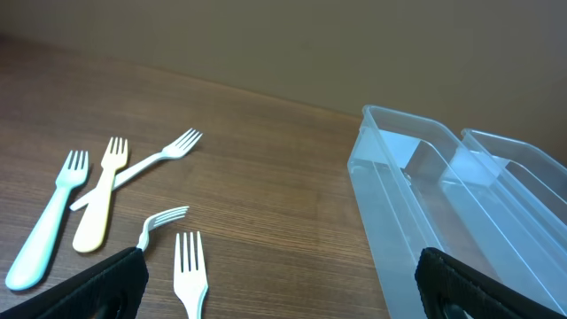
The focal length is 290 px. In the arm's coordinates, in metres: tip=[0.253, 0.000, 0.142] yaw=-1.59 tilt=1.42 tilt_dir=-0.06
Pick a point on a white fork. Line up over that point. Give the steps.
White fork: at (189, 271)
Going straight down, the gripper lands: below the picture
Offset right in the picture ~ -0.046 m
Offset up in the picture ~ 0.089 m
Picture right, in the arm's axes = (cos(yaw), sin(yaw)) = (cos(-1.59), sin(-1.59)) = (-0.019, -1.000)
Picture up, in the arm's axes = (-sin(yaw), cos(yaw)) = (1.000, -0.019)
Move = offset right * picture right + offset up * picture up = -0.046 * (-0.019, -1.000) + 0.089 * (1.000, -0.019) = (0.090, 0.044) m
Goal = tip + move = (0.253, 0.000) + (0.090, 0.044) = (0.343, 0.044) m
Distance to move = sqrt(0.090**2 + 0.044**2) = 0.100 m
Lined up already (within 0.02 m)? 0.100 >= 0.02, so no
